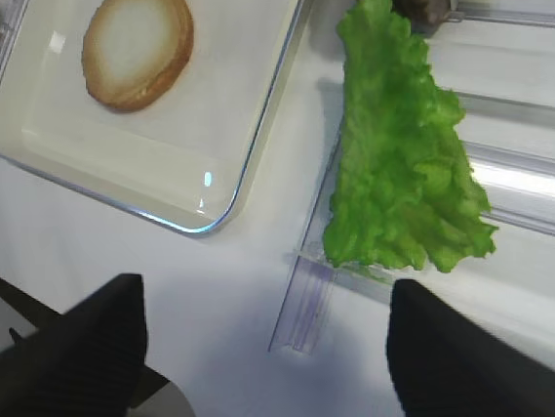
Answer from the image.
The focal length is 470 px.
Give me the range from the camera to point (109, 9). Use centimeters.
35.5 centimeters
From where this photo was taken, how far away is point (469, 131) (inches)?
9.9 inches
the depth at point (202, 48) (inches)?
13.1 inches
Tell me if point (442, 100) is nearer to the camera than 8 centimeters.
no
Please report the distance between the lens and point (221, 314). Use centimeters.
29.9 centimeters
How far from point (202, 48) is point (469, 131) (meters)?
0.188 meters
